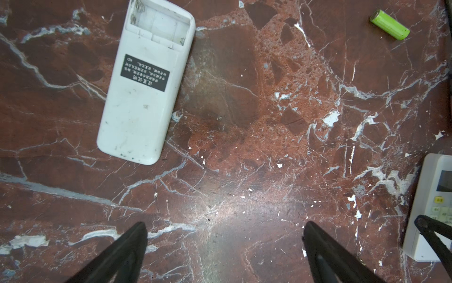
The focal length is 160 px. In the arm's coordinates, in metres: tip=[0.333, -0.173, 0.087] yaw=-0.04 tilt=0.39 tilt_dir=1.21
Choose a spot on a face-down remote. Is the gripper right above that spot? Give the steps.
Face-down remote: pixel (144, 83)
Where the gripper would land: (214, 183)
Offset right in the picture ≈ -0.061 m
Offset up in the picture ≈ 0.093 m
Picture right, in the arm's axes = (cos(yaw), sin(yaw)) = (cos(-0.04), sin(-0.04)) = (0.999, -0.040)
Picture up, in the arm's axes = (-sin(yaw), cos(yaw)) = (0.040, 0.999)
Move = offset right × picture right + offset up × picture up = -0.061 × (0.999, -0.040) + 0.093 × (0.040, 0.999) = (-0.057, 0.095) m
Target = tip + move = (0.333, -0.173) + (-0.057, 0.095) = (0.276, -0.078) m
Distance to move = √((-0.057)² + 0.095²) = 0.111 m
Lined up (within 0.02 m)? 0.111 ≥ 0.02, so no
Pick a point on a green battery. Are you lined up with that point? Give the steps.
Green battery: pixel (390, 28)
Where the gripper would land: (214, 183)
Offset right in the picture ≈ 0.189 m
Offset up in the picture ≈ 0.157 m
Picture right, in the arm's axes = (cos(yaw), sin(yaw)) = (cos(-0.04), sin(-0.04)) = (0.999, -0.040)
Picture up, in the arm's axes = (-sin(yaw), cos(yaw)) = (0.040, 0.999)
Move = offset right × picture right + offset up × picture up = 0.189 × (0.999, -0.040) + 0.157 × (0.040, 0.999) = (0.195, 0.149) m
Target = tip + move = (0.333, -0.173) + (0.195, 0.149) = (0.528, -0.024) m
Distance to move = √(0.195² + 0.149²) = 0.245 m
Lined up (within 0.02 m)? 0.245 ≥ 0.02, so no
